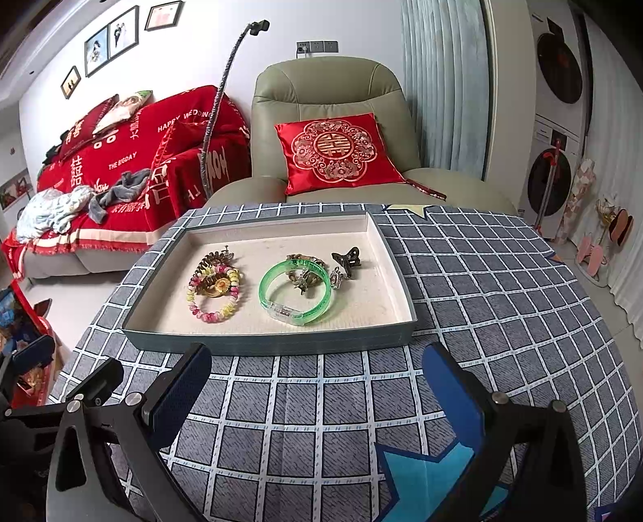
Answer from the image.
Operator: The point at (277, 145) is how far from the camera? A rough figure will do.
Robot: 97 cm
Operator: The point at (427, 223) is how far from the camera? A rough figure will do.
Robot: 40 cm
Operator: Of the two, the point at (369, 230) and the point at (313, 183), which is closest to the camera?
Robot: The point at (369, 230)
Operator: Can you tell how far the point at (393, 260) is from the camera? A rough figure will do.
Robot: 27 cm
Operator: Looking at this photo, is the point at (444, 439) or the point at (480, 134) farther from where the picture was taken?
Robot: The point at (480, 134)
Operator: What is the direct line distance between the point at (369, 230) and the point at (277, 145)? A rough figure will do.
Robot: 81 cm
